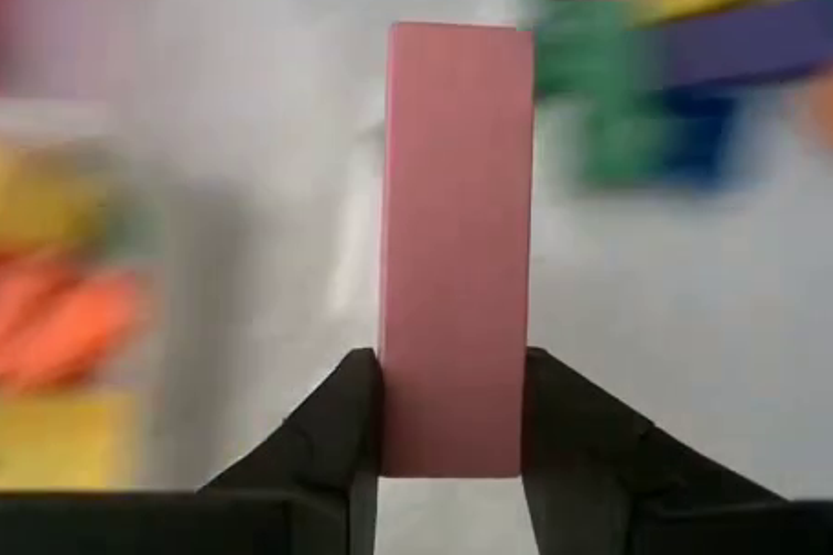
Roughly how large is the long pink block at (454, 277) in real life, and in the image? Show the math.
Physical size: about 6.7 cm
Endpoints: (449, 474), (462, 25)
Size in pixels = sqrt((462 - 449)^2 + (474 - 25)^2) = 449 px
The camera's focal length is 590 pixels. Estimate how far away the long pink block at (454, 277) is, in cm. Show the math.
Distance = focal length * physical size / size in pixels = 590 * 6.7 / 449 = 8.8 cm
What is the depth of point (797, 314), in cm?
22.0
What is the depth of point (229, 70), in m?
0.272
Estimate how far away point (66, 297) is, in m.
0.258
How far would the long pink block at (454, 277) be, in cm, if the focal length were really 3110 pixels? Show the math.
Distance = focal length * physical size / size in pixels = 3110 * 6.7 / 449 = 46.4 cm
